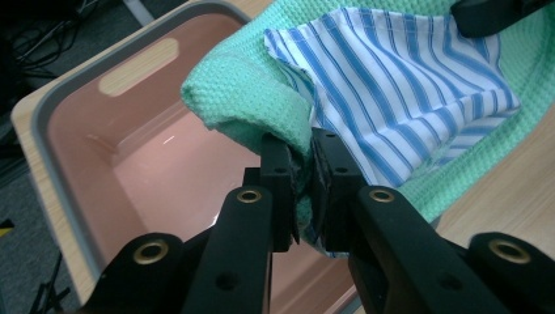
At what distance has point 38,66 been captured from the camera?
4.536 ft

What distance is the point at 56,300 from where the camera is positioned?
2.767 ft

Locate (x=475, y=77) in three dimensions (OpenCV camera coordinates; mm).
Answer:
(87, -34, 123)

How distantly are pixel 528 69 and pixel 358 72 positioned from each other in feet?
0.279

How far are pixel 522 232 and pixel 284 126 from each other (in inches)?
9.77

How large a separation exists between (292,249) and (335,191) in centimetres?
17.3

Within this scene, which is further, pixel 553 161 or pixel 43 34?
pixel 43 34

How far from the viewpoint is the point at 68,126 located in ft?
0.801

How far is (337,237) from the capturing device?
8.2cm

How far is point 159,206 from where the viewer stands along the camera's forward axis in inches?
10.56

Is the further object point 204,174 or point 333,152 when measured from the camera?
point 204,174

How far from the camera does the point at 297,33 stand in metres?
0.117

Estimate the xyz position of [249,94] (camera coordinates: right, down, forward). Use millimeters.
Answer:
(-9, -20, 94)

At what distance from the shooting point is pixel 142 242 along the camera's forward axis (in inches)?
2.43

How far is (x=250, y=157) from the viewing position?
28.0 cm

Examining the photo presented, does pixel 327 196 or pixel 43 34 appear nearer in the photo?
pixel 327 196

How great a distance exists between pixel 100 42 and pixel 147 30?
1.465 metres

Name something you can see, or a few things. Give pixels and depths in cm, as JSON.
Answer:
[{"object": "green waffle towel", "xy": [249, 98], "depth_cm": 9.3}]
